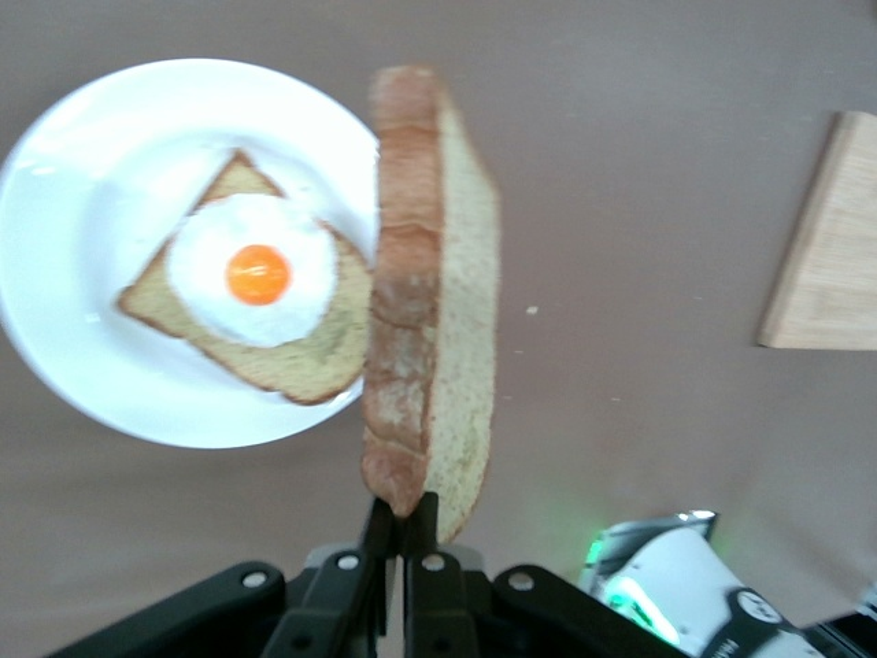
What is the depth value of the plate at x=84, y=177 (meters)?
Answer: 0.269
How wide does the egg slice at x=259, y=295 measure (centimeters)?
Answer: 9.2
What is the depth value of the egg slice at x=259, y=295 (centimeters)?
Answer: 30.9
